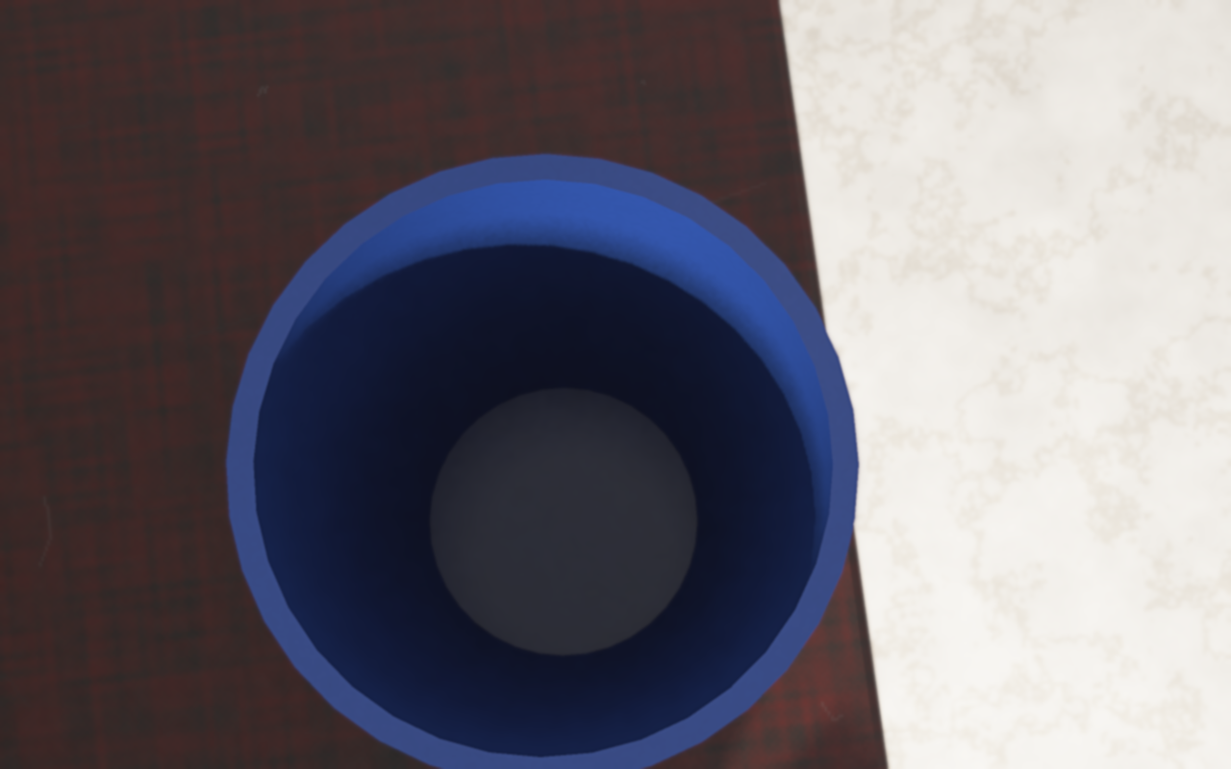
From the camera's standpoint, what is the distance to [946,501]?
4.114ft

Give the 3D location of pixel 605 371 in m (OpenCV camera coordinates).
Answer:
(-0.002, -0.002, 0.308)

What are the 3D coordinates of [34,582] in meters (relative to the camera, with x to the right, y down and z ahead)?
(-0.096, 0.033, 0.323)

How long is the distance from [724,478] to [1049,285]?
1.020 meters

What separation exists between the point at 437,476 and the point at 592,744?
0.349 ft

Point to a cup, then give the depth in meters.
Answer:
(542,467), 0.322 meters

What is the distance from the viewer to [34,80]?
335 mm

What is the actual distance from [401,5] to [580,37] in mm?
31

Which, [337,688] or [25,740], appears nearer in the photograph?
[337,688]

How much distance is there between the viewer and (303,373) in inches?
9.16

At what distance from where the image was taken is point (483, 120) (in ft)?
1.096

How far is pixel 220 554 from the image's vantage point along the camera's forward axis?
324 mm

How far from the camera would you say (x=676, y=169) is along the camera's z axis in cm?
33.3

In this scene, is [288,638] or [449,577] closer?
[288,638]

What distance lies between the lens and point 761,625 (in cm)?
23.1

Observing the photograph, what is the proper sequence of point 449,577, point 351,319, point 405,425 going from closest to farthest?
point 351,319
point 405,425
point 449,577

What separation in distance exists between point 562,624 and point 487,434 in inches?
1.32

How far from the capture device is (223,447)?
32.7 centimetres
